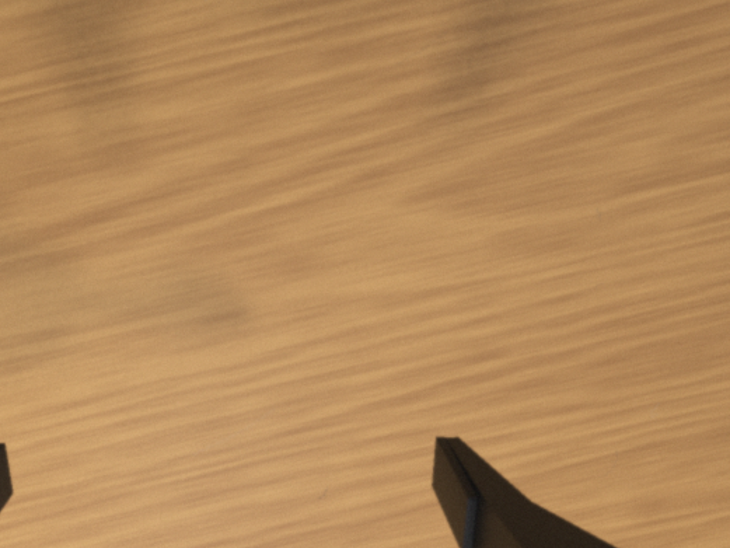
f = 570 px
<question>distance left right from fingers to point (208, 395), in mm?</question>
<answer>I'd say 12 mm left.</answer>
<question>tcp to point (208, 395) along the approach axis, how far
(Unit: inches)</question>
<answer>2.9 in in the pointing direction.</answer>
